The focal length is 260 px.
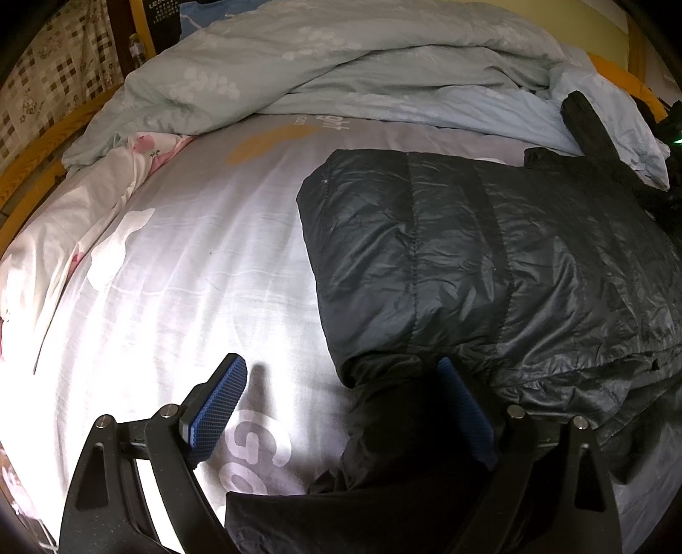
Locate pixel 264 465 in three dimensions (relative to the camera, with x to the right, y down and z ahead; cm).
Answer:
(-3.4, 8.4, 9.8)

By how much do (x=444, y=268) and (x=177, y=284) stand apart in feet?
0.591

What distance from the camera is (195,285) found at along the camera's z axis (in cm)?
17.0

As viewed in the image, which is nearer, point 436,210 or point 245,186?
point 436,210

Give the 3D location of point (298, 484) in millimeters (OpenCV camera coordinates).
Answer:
(-18, 89, 92)

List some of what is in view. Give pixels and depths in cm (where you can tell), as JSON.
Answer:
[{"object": "black quilted puffer jacket", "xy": [490, 264], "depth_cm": 10.1}, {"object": "white bed sheet", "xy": [183, 264], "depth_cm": 18.6}, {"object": "rumpled pale green duvet", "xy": [341, 63], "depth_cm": 33.4}, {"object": "flowered white cover", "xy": [64, 239]}]

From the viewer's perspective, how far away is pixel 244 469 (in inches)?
3.81

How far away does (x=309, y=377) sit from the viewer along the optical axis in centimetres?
12.4

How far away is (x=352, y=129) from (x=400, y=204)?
10.71 inches

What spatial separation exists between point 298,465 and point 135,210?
36.9 centimetres

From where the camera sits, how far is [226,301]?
15.9 cm

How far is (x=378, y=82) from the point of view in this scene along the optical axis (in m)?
0.339

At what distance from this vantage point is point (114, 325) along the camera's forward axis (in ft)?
0.509

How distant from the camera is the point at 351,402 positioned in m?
0.115

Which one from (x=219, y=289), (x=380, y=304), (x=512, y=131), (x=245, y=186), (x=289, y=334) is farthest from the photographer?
(x=512, y=131)

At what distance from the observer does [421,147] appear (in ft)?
0.925

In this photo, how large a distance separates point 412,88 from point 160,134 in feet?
1.572

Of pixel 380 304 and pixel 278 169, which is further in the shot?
pixel 278 169
